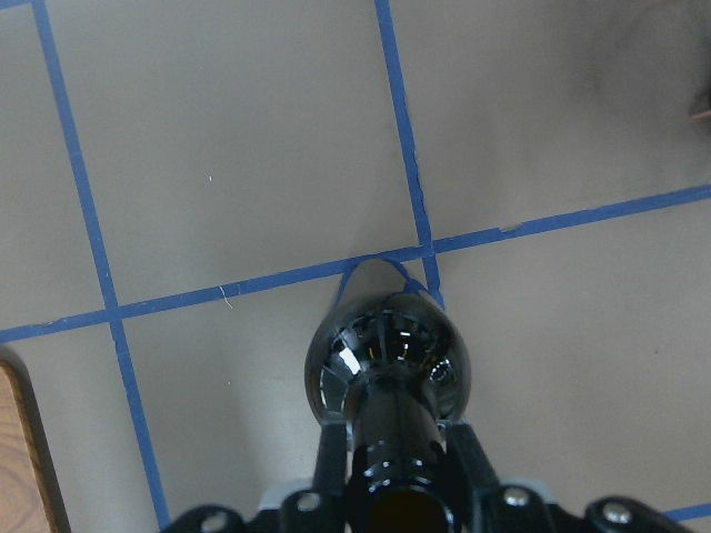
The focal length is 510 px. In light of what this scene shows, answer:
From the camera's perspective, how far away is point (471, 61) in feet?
1.196

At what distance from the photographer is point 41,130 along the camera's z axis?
1.240 ft

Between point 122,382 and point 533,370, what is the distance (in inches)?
12.30

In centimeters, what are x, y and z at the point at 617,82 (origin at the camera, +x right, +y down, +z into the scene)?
(18.1, -12.8, 36.3)

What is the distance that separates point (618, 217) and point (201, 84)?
1.039 feet

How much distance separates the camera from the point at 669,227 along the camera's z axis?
1.219 ft

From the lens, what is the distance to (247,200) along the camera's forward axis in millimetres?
378

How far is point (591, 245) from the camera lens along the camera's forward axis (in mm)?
374

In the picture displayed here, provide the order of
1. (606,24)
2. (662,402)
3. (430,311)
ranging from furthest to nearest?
1. (662,402)
2. (606,24)
3. (430,311)

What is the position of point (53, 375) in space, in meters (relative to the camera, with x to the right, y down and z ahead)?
(-0.238, 0.087, 0.395)

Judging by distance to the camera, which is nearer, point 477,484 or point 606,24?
point 477,484

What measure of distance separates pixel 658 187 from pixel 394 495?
13.35 inches

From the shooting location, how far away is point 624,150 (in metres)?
0.367

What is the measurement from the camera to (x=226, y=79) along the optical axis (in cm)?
37.0

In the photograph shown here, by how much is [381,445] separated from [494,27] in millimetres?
321

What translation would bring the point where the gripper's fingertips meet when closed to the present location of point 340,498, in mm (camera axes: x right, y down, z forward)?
(-16, -5, -40)

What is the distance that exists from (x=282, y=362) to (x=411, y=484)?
10.82 inches

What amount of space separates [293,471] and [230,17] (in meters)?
0.341

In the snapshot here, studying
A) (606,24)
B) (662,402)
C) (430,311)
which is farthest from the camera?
(662,402)

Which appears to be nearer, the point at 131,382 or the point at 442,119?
the point at 442,119

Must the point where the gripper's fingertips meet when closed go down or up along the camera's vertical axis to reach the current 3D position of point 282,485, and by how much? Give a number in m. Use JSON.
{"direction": "down", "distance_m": 0.113}

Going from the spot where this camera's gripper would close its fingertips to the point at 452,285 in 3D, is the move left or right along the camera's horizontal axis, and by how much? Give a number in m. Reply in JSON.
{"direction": "right", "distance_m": 0.056}

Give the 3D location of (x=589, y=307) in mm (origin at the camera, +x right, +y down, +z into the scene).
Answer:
(167, 32, 378)

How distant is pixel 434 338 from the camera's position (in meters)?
0.213

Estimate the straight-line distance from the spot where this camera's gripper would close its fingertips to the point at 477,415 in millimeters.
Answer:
247

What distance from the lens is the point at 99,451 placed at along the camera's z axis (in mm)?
399

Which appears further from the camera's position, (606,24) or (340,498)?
(606,24)
